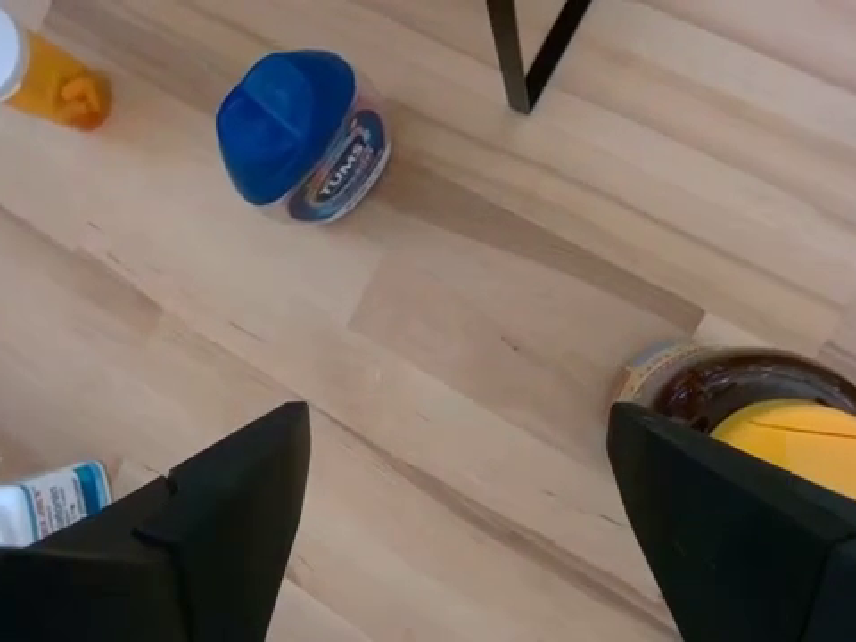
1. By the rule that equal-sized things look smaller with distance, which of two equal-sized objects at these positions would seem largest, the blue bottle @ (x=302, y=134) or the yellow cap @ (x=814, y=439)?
the yellow cap
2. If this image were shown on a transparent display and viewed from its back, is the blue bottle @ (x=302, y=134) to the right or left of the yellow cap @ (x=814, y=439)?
right
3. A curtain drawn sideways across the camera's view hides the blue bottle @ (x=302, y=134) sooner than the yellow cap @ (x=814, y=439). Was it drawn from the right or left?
left
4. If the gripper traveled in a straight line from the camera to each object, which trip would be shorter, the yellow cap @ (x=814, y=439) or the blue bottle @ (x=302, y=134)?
the yellow cap
